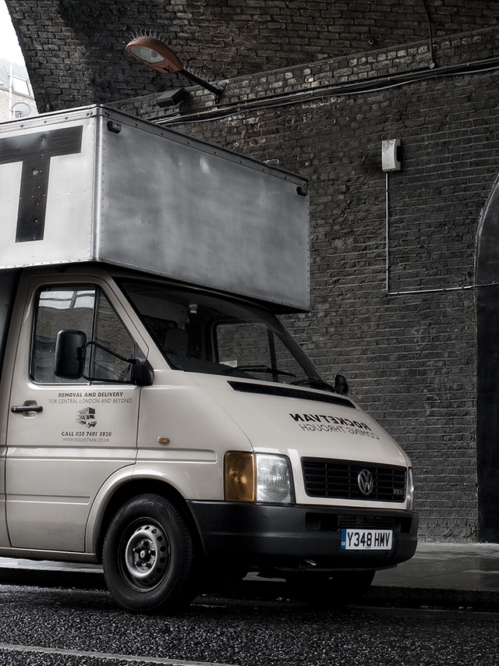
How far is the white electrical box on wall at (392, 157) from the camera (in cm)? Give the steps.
Edges: (390, 139), (391, 171)
True size ~ 37.2 cm
Apparent size = sqrt((391 - 390)**2 + (171 - 139)**2) = 32 px
Focal length ~ 1070 px
Distance from the camera = focal length * true size / apparent size = 1070 * 37.2 / 32 = 1243.9 cm
